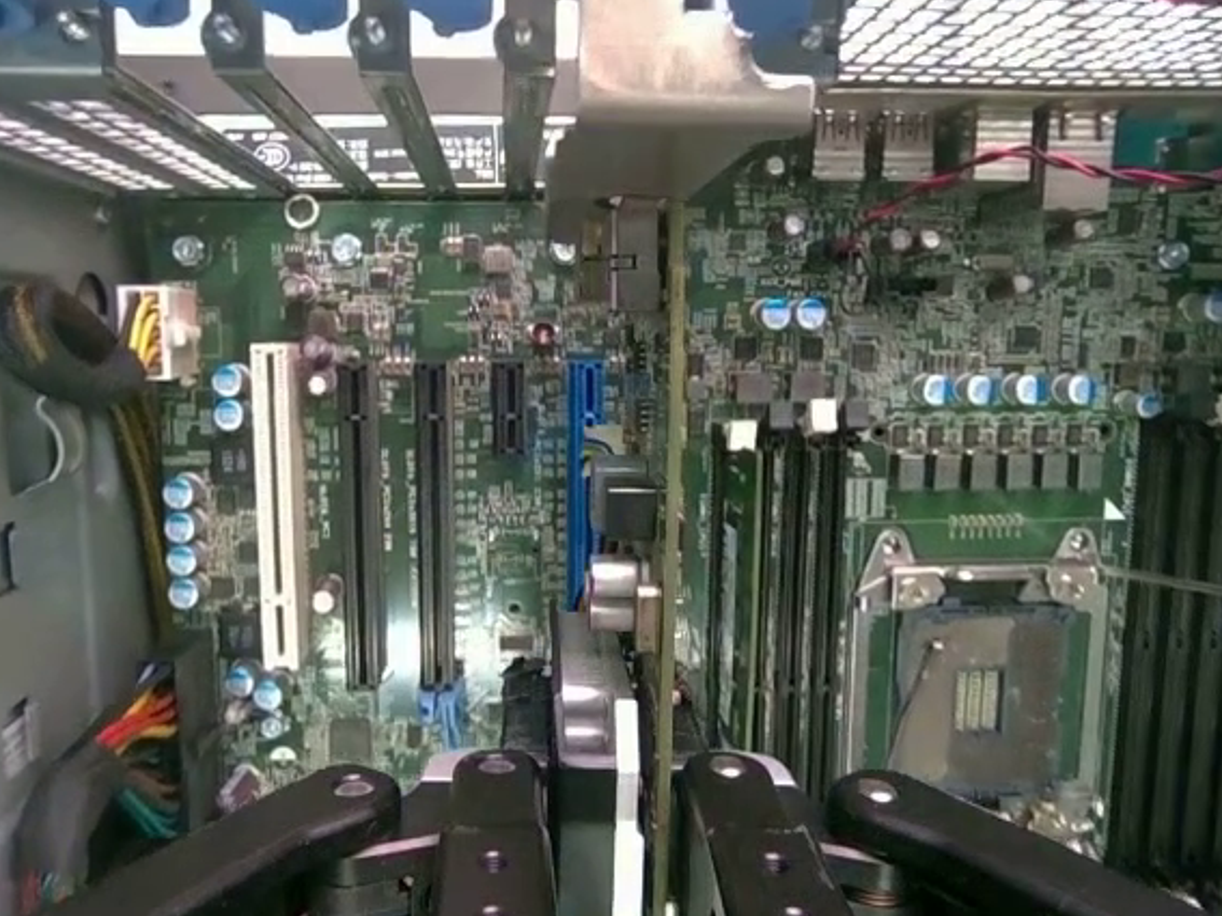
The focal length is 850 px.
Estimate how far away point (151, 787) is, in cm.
20.5
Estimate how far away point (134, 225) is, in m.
0.221
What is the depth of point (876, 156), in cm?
21.5
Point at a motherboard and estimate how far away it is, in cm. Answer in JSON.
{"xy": [921, 391], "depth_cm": 22.9}
